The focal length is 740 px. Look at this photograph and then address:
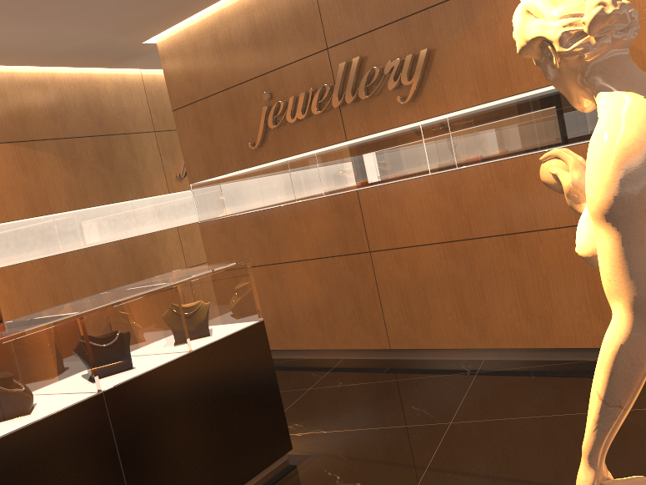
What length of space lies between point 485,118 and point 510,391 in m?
1.85

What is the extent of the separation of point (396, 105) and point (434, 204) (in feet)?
2.64

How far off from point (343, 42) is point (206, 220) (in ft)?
8.04

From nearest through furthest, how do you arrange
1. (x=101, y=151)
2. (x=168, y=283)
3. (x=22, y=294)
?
(x=168, y=283) → (x=22, y=294) → (x=101, y=151)

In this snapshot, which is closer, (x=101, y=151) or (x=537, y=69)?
(x=537, y=69)

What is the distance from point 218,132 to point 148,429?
4067 mm

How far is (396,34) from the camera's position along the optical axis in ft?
18.1

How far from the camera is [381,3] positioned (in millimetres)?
5556

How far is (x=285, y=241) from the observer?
22.1 feet

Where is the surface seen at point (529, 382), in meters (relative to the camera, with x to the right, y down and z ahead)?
(1.35, 0.92, 4.86)

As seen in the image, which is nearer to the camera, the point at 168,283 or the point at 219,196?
the point at 168,283

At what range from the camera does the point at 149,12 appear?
6396 mm

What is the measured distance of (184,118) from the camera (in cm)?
732

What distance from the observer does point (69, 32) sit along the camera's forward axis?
6.43 metres

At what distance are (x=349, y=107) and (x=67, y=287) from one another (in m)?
3.48

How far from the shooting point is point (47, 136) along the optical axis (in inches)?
293

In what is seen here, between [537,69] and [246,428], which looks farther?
[537,69]

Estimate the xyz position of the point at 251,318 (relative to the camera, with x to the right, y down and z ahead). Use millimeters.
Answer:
(-412, 436, 4224)

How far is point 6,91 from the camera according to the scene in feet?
23.3

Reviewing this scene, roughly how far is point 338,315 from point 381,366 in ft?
2.17

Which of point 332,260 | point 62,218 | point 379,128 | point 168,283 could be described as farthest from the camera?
point 62,218

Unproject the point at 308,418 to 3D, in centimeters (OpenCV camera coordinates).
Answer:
(-10, 122, 507)

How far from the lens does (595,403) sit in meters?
1.30
